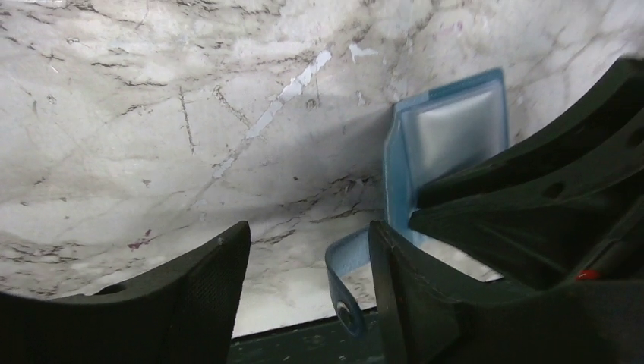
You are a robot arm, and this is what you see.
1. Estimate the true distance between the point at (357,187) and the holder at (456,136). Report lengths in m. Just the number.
0.070
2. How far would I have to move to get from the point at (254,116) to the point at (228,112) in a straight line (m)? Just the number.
0.014
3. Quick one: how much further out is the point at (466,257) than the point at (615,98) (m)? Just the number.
0.127
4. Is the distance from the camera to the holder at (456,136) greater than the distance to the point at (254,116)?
Yes.
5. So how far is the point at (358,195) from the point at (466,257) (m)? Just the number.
0.119
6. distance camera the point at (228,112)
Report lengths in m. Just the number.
0.168
